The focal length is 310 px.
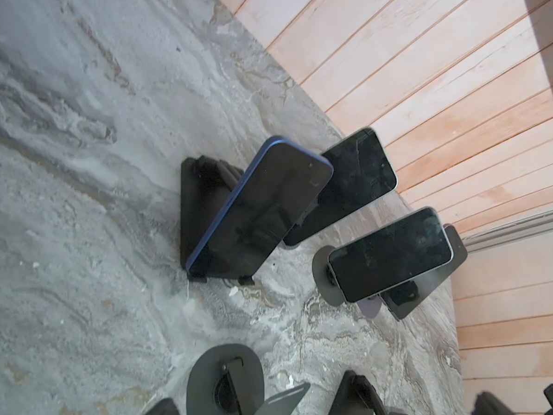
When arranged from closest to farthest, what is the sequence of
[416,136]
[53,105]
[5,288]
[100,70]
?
[5,288] → [53,105] → [100,70] → [416,136]

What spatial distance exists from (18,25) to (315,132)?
371mm

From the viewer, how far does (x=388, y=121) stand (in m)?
0.61

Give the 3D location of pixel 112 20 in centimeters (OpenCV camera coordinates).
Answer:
(-16.1, -17.5, 36.4)

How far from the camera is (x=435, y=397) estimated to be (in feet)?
1.73

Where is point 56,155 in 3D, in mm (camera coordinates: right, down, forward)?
(-171, -37, 284)

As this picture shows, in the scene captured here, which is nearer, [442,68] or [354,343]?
[354,343]

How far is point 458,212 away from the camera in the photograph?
75.6cm

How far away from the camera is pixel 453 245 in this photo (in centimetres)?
42.7

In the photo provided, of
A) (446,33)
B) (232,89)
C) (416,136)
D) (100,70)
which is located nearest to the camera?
(100,70)

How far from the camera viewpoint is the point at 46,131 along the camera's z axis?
0.29m

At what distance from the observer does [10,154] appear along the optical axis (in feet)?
0.87

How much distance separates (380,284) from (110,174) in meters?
0.31

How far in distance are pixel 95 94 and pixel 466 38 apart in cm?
51.1

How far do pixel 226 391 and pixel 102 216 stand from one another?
181 millimetres

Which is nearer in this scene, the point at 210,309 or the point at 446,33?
the point at 210,309

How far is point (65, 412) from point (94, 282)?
0.08 metres

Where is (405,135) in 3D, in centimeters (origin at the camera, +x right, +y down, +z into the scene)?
(27.0, -13.9, 62.4)

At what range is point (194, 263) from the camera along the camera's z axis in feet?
0.93

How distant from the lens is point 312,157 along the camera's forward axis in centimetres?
25.0

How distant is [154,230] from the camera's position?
310mm

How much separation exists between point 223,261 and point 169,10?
0.30 m

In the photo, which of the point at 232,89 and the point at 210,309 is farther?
the point at 232,89
